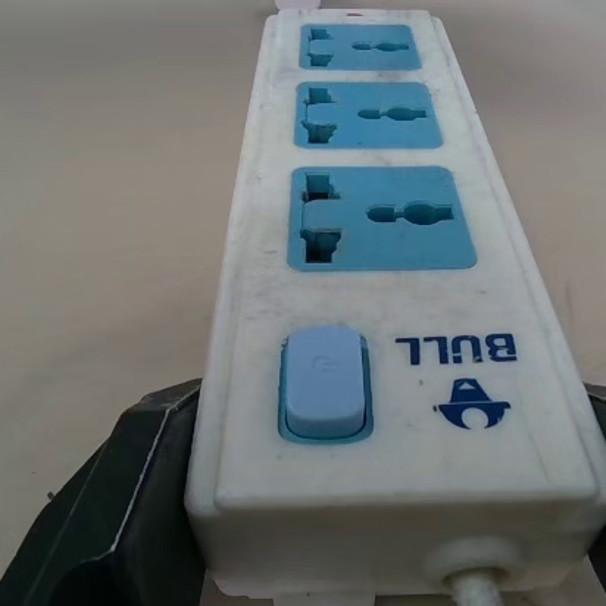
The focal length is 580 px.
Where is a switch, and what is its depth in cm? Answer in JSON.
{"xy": [324, 369], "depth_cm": 7.7}
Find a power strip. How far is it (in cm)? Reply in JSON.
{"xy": [399, 439], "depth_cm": 7.3}
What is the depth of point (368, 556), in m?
0.077
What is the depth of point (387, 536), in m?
0.073
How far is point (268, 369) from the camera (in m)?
0.081
